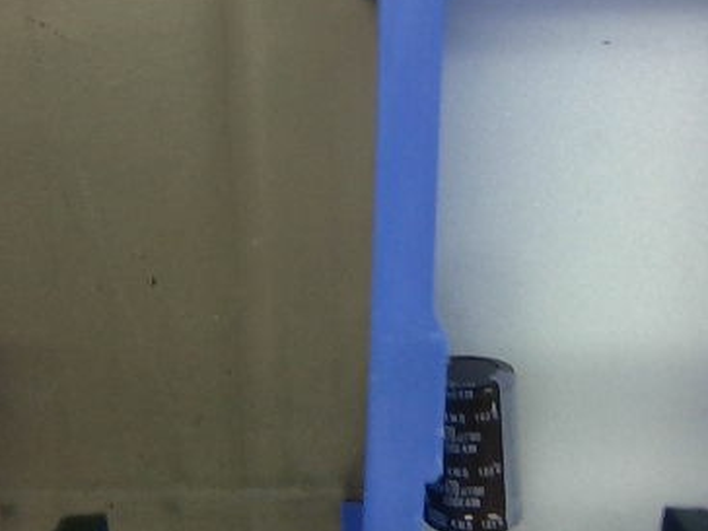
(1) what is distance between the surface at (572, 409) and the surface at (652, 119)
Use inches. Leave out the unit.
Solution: 3.6
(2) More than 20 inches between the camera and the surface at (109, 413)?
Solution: no
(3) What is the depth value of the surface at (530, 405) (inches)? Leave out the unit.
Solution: 11.2
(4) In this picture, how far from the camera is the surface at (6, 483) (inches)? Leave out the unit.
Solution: 11.6
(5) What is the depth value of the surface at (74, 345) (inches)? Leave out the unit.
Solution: 11.2
